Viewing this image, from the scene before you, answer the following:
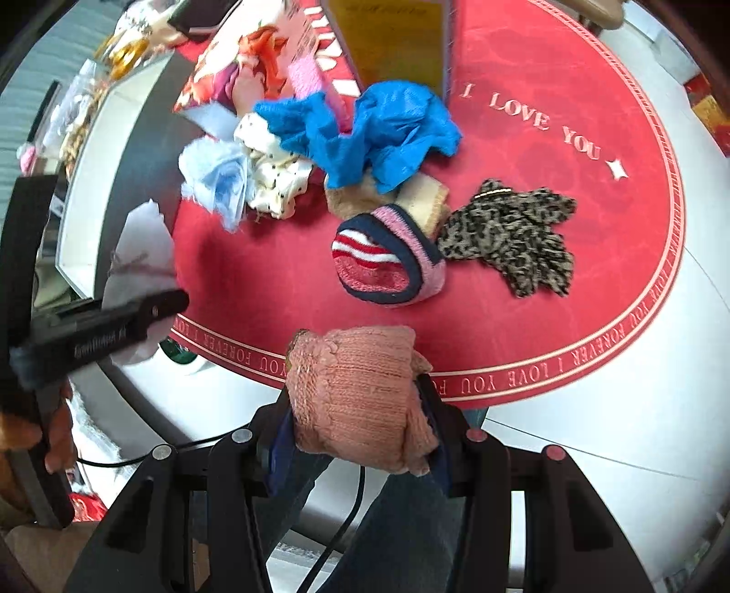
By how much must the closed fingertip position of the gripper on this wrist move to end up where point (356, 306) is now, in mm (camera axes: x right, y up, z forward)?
(-3, 41, 101)

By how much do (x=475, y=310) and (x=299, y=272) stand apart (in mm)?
151

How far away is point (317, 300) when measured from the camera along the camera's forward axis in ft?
0.784

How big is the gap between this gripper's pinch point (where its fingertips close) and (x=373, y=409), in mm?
41

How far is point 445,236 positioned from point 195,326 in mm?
272

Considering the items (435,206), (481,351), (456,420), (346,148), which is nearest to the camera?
(456,420)

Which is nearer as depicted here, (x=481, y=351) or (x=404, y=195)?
(x=404, y=195)

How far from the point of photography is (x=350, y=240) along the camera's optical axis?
15.8cm

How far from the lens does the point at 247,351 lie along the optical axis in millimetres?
264

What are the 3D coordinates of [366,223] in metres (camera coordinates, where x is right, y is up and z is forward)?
(0.005, 0.049, 0.152)

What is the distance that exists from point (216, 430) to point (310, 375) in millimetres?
956

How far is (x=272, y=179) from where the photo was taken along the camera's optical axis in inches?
6.72

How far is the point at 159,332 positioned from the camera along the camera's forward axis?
161mm

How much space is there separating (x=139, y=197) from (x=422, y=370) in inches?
12.07

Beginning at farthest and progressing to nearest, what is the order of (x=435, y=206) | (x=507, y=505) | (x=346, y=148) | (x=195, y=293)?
1. (x=195, y=293)
2. (x=435, y=206)
3. (x=346, y=148)
4. (x=507, y=505)

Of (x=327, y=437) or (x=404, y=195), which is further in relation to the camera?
(x=404, y=195)

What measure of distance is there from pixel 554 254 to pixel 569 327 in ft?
0.244

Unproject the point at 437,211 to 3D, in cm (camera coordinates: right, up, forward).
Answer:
(5.3, 6.7, 17.5)

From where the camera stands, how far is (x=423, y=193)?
17.3cm

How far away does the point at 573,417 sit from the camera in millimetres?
567

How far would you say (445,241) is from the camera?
0.600 ft

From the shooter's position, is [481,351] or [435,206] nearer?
[435,206]

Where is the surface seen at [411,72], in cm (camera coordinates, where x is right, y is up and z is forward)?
(3.6, 16.2, 13.6)

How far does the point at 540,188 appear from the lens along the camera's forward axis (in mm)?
170

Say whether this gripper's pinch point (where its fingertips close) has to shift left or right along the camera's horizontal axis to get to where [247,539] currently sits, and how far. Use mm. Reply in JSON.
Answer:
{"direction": "left", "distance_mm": 24}

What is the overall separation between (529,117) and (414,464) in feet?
0.908

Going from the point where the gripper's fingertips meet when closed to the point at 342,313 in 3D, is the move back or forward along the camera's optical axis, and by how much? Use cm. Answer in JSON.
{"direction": "forward", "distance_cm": 10.5}
